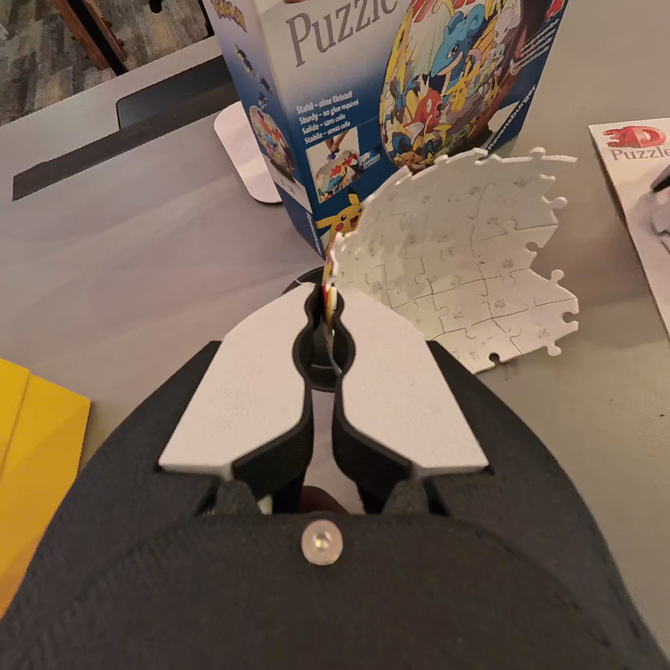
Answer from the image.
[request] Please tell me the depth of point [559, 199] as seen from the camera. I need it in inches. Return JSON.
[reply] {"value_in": 6.0}
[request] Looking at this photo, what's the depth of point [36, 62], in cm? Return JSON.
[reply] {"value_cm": 214.2}
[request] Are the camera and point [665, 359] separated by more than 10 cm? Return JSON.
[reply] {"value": true}
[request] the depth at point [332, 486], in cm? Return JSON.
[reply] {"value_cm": 18.3}
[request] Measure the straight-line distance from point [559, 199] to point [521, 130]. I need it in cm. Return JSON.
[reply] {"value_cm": 15.7}
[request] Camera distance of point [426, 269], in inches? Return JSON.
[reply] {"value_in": 7.0}
